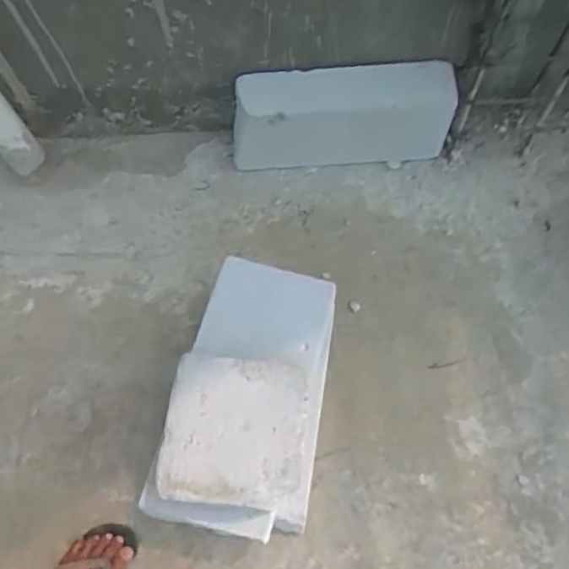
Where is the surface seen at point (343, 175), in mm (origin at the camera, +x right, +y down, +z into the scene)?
(126, -236, 1302)

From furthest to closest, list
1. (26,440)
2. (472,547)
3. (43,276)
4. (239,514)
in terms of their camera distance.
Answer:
1. (43,276)
2. (26,440)
3. (472,547)
4. (239,514)

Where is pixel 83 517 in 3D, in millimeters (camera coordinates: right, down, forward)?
(-368, 427, 1108)

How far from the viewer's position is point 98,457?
114.1 cm

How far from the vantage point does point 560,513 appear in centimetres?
105.3

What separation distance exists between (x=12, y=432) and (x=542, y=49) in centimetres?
123.3

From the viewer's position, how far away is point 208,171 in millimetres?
1336

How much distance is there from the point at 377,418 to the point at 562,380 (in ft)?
1.154

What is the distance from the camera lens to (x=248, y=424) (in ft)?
2.747

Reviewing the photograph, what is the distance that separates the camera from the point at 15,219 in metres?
1.320

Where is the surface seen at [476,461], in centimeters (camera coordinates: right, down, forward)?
(34.9, 32.1, 109.6)

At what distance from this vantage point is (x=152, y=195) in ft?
4.325

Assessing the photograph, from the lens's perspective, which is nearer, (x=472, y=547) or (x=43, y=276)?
(x=472, y=547)

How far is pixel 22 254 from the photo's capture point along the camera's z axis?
1.302m

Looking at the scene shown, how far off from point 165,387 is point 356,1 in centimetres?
79.6

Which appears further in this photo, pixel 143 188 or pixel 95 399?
pixel 143 188

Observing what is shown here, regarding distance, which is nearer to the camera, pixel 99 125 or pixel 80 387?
pixel 80 387

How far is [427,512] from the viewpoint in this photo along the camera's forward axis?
1.067 meters

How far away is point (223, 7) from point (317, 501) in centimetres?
88.0

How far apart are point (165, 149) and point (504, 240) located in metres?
0.776

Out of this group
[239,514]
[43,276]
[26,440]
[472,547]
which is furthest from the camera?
[43,276]

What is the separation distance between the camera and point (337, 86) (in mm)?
1133

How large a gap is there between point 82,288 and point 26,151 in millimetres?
297
